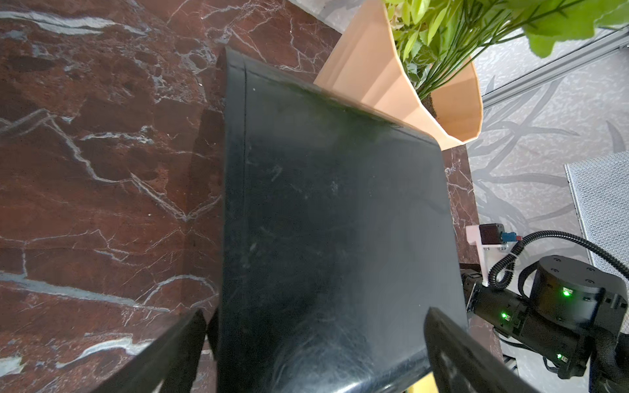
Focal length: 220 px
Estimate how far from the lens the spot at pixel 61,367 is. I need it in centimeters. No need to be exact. 17 centimeters.
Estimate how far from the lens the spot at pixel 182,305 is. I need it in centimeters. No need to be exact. 22 centimeters.
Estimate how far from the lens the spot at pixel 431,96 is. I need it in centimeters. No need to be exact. 35 centimeters.
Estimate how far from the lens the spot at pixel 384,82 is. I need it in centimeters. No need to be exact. 21 centimeters.
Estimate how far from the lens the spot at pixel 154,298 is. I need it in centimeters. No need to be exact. 21 centimeters.
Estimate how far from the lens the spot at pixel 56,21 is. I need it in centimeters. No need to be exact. 21 centimeters.
